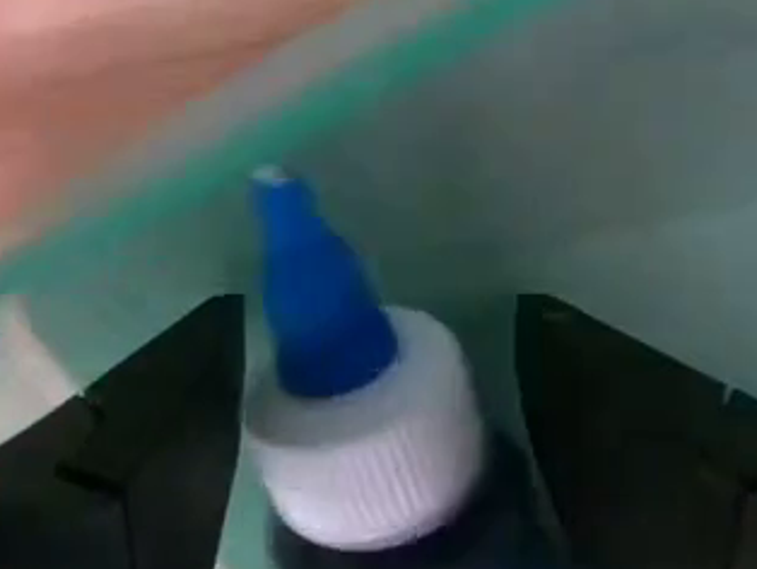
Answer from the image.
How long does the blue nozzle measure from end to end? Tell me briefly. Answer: The longest side of the blue nozzle is approximately 2.7 cm.
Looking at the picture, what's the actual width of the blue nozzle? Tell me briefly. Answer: The breadth of the blue nozzle is about 1.3 cm.
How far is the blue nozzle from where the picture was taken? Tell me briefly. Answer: In camera coordinates, the blue nozzle has a depth of 9.6 cm.
